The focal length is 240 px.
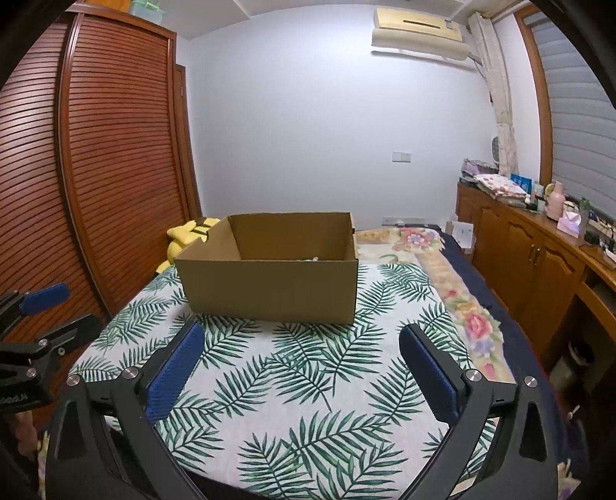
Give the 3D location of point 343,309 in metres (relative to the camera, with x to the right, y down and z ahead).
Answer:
(0.066, 0.087, 0.366)

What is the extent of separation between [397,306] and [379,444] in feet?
0.859

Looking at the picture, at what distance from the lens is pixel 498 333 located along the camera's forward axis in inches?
22.18

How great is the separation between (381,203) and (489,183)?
102.6cm

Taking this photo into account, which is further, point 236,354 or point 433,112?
point 433,112

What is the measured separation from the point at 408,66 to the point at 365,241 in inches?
66.50

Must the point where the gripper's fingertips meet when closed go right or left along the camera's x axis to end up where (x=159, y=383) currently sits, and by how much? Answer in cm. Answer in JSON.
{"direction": "left", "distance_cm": 5.3}

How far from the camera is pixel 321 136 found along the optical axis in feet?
6.121

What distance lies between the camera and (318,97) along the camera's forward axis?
5.592 ft

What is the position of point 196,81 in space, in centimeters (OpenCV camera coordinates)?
(-103.7, -170.9, 169.3)

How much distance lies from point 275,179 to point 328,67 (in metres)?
1.161

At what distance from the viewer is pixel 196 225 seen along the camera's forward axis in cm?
120.4

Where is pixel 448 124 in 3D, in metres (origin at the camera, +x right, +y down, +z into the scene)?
(1.328, -1.184, 1.603)

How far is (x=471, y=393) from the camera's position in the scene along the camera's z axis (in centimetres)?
5.4

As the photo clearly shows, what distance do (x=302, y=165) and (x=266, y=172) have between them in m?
0.334

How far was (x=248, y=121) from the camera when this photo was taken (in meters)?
1.868

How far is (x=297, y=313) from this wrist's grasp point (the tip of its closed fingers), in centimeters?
26.1

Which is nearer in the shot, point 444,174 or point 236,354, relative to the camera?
point 236,354

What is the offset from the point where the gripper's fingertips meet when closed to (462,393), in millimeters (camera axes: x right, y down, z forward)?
(54, 11, -73)

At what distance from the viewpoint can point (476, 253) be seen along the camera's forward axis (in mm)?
1571

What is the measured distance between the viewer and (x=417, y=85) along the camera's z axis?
1.501 metres

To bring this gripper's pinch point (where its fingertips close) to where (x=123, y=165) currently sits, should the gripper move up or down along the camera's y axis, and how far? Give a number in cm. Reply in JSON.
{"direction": "up", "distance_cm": 41.8}

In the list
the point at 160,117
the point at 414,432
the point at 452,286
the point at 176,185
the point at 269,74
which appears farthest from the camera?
the point at 269,74

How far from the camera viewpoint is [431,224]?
6.805 feet

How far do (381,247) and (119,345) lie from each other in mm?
1227

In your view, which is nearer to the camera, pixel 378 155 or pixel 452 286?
pixel 452 286

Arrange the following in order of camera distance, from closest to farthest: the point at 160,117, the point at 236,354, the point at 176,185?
1. the point at 236,354
2. the point at 160,117
3. the point at 176,185
